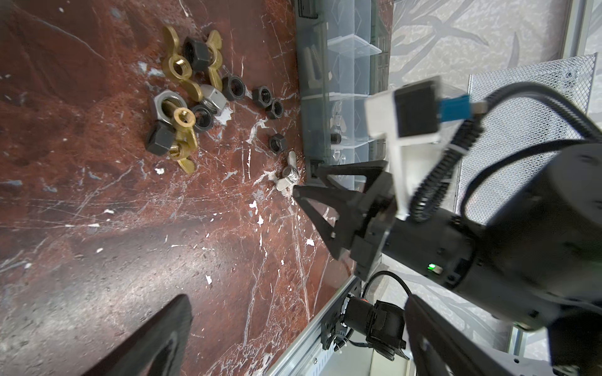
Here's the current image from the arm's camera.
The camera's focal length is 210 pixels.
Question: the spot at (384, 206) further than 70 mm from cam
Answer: Yes

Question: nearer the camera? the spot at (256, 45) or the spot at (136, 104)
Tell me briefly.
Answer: Pretty sure it's the spot at (136, 104).

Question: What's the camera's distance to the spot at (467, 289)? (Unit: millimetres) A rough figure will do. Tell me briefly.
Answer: 155 mm from the camera.

